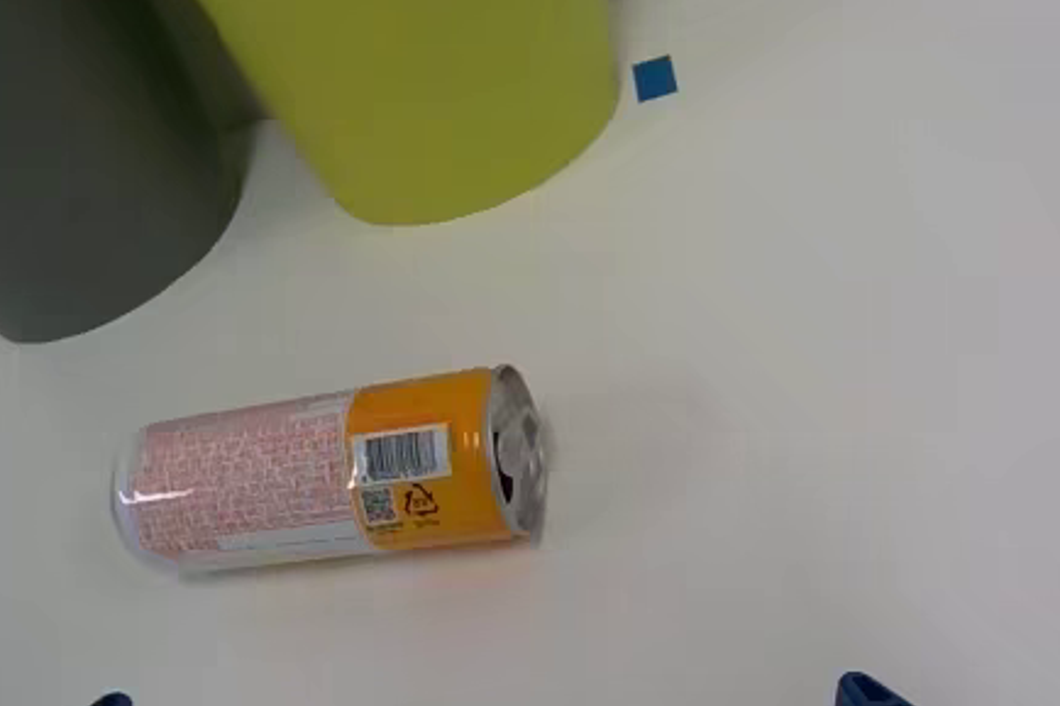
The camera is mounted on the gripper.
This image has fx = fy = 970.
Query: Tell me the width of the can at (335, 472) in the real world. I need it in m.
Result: In reality, the can at (335, 472) is 0.051 metres wide.
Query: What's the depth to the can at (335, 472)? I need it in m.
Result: The can at (335, 472) is at a depth of 0.283 metres.
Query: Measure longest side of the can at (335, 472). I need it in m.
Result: The longest visible dimension of the can at (335, 472) is 0.139 metres.
